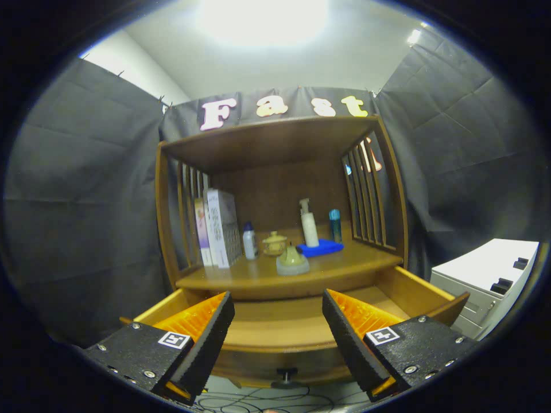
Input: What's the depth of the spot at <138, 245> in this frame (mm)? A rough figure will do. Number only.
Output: 775
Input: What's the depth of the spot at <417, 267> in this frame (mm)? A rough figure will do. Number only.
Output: 909
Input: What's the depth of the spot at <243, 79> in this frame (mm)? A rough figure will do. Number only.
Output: 1941
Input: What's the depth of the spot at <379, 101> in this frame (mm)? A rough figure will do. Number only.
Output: 1138
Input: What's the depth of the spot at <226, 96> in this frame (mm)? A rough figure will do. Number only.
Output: 1257
